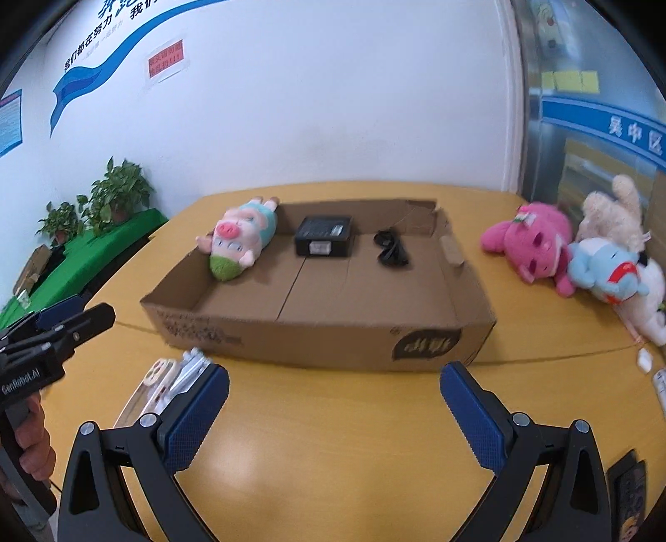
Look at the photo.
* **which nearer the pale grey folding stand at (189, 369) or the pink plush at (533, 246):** pale grey folding stand
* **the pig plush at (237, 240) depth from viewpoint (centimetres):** 42.0
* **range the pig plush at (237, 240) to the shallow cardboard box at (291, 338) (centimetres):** 23.9
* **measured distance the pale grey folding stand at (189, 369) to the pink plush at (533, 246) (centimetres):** 56.4
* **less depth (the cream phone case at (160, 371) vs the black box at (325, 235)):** cream phone case
